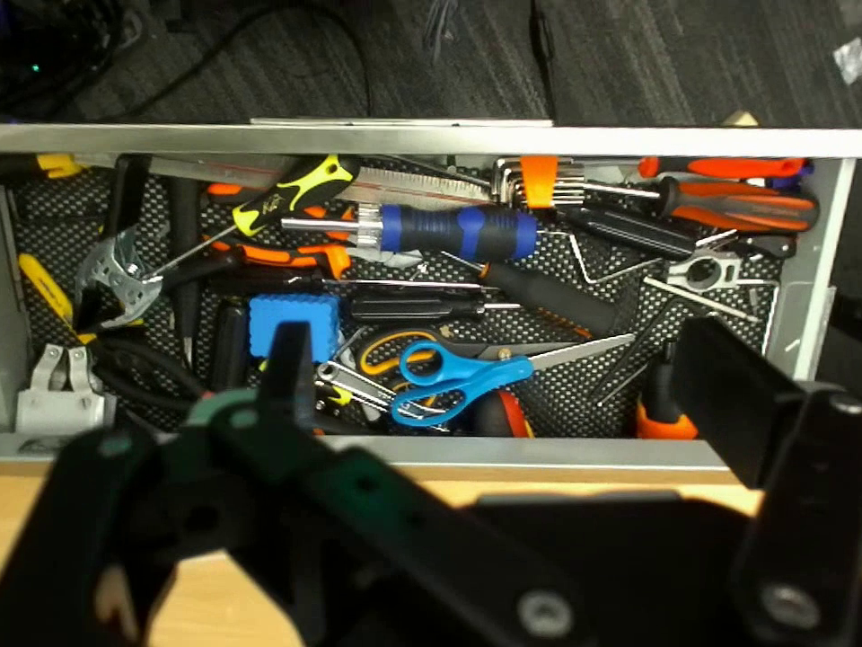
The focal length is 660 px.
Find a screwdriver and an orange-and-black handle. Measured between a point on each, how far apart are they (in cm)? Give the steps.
Screwdriver: at (488, 232), depth ≈ 49.3 cm
Orange-and-black handle: at (663, 420), depth ≈ 54.5 cm
Offset across the image ≈ 21.2 cm
Depth offset = 54.5 - 49.3 = 5.2 cm
Total distance = √(offset across the image² + depth offset²) = √(21.2² + 5.2²) = 21.8 cm
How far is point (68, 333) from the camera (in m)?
0.546
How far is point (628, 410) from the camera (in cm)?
57.3
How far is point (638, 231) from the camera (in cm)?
50.1
